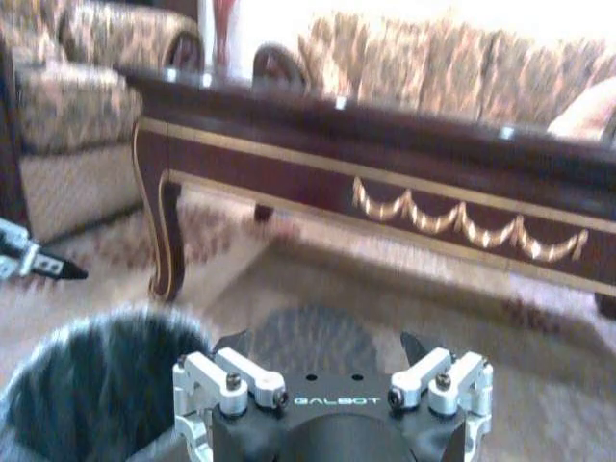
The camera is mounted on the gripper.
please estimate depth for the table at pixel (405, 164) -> 65.0 centimeters
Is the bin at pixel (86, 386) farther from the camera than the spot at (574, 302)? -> No
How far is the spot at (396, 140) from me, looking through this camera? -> 64.0 centimeters
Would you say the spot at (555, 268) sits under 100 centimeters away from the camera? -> Yes
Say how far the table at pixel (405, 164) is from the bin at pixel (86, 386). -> 60.3 centimeters
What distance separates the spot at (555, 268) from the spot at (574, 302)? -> 89.5 centimeters
